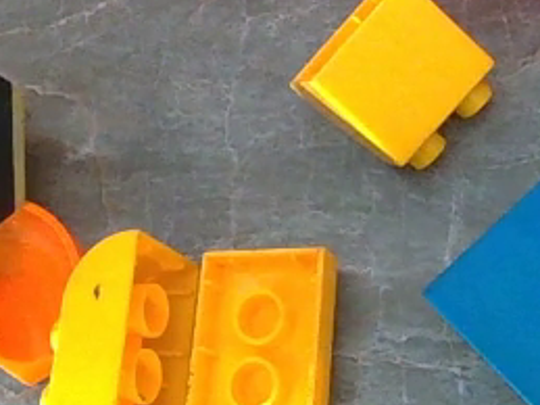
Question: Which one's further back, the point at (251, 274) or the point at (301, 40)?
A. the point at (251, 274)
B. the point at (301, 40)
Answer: B

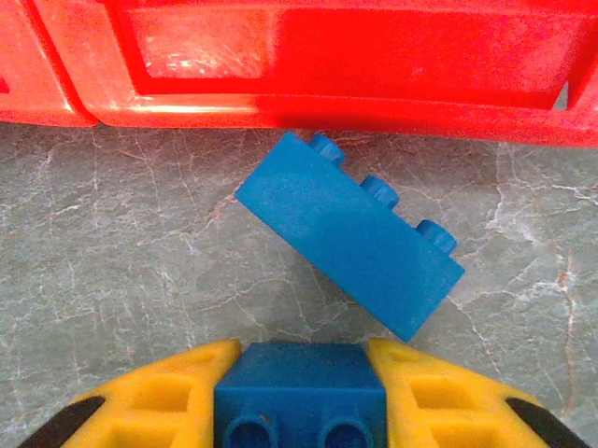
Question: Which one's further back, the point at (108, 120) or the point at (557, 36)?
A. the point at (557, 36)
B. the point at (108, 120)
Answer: B

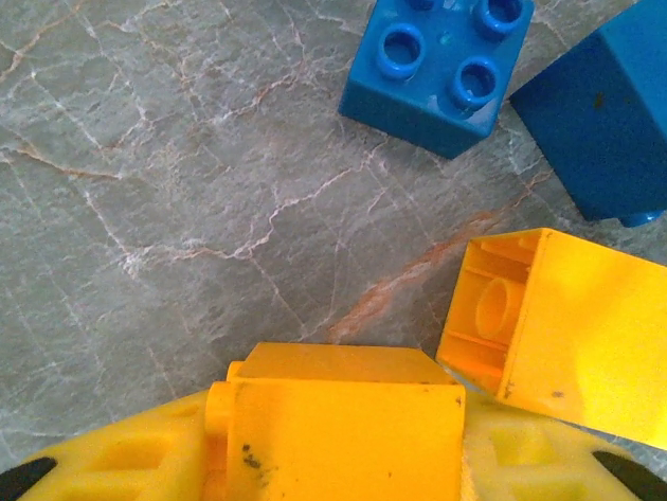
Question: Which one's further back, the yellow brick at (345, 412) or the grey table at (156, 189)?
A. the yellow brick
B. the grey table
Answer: B

